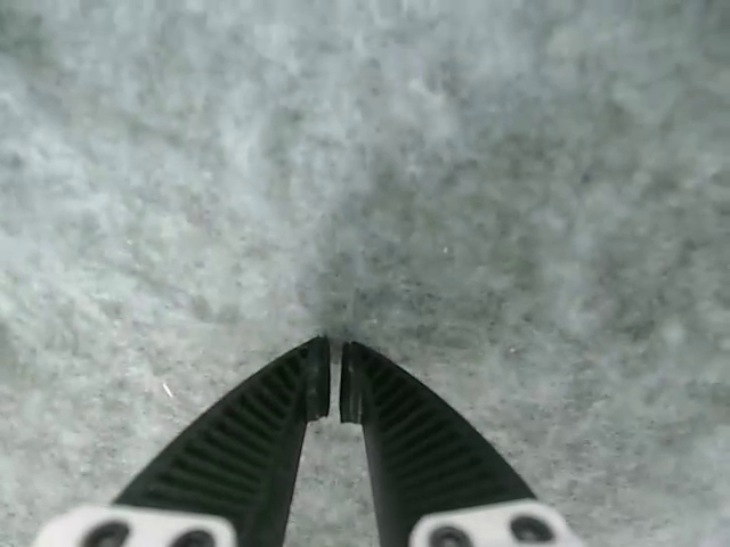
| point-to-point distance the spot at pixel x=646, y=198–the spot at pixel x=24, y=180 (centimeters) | 12.2 |
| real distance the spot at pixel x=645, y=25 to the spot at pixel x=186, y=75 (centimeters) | 7.7 |
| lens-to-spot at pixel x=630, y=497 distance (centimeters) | 14.3 |
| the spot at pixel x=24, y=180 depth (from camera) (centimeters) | 10.4 |
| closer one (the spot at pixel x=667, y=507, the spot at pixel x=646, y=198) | spot at pixel x=646, y=198 |
